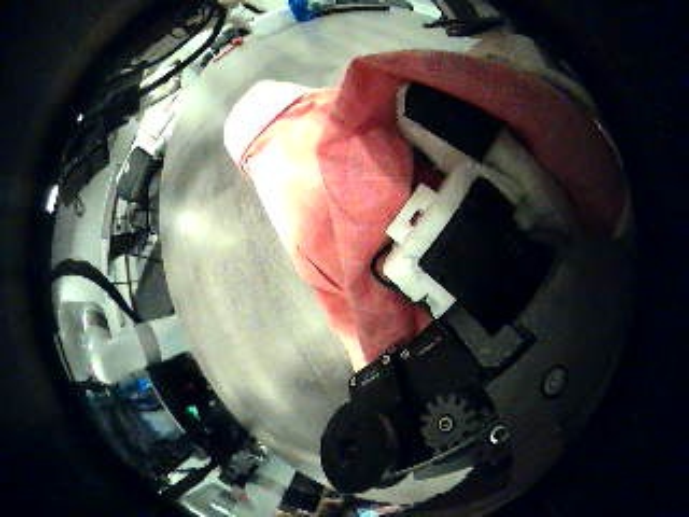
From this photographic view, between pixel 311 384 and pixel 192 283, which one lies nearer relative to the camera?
pixel 311 384

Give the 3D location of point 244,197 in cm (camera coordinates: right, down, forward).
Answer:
(-11.4, -6.9, 17.3)

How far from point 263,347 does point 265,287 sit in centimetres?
7.4

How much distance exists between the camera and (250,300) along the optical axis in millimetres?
166

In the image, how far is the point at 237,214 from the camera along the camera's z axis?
17.4 centimetres

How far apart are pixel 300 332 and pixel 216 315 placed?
0.423ft

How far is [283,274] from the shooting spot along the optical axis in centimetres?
15.8

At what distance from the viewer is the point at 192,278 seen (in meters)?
0.191

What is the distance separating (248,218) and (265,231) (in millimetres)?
31

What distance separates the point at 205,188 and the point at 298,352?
0.262 m

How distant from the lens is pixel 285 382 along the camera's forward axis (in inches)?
6.13

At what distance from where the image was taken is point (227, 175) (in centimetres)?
18.2

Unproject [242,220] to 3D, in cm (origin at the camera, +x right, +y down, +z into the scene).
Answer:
(-11.3, -3.9, 17.2)

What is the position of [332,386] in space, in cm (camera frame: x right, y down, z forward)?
(-0.7, 14.3, 14.5)

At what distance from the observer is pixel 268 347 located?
6.33 inches

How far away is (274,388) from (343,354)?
113 millimetres

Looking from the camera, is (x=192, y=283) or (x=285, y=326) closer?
(x=285, y=326)

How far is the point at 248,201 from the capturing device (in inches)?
6.73

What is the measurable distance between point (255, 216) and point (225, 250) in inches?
2.42

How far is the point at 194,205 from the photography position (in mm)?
196

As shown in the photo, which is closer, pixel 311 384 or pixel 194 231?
pixel 311 384
